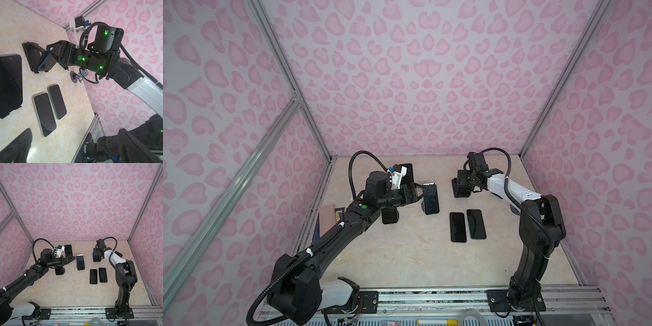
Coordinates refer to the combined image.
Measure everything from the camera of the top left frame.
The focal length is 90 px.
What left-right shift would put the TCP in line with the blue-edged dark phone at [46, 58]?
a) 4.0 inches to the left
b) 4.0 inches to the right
a
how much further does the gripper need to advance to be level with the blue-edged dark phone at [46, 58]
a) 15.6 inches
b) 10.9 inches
b
